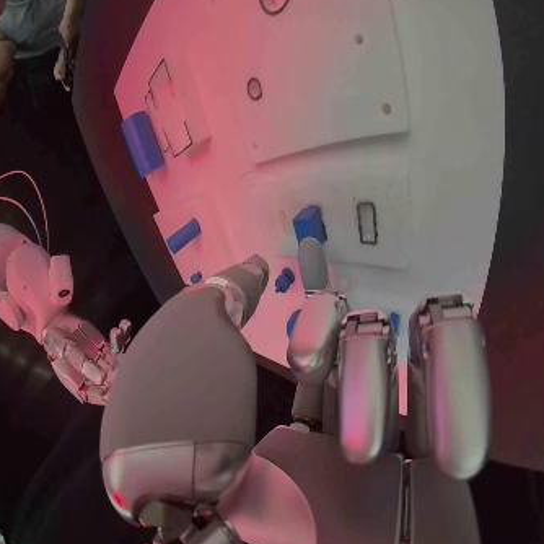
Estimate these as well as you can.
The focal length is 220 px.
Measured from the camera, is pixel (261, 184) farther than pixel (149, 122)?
No
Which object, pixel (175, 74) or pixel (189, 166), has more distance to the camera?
Pixel (189, 166)
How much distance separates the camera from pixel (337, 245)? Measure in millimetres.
155 mm
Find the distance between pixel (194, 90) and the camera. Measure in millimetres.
165 mm
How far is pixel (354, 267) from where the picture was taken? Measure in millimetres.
165 mm
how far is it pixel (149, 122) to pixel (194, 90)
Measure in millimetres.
85 mm
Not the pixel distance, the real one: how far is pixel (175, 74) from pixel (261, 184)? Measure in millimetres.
108 mm
